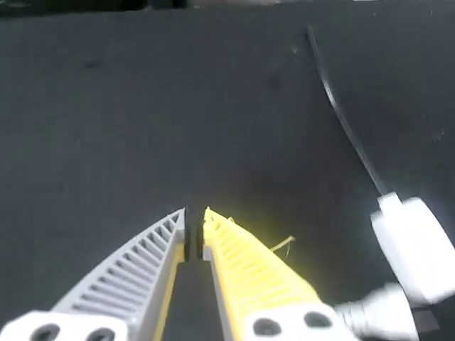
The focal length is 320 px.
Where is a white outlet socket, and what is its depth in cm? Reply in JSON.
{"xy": [419, 246], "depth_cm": 18.0}
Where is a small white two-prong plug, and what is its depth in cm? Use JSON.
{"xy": [370, 320], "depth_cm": 17.0}
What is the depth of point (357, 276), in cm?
18.1
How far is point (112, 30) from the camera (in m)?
0.21
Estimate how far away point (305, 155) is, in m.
0.19
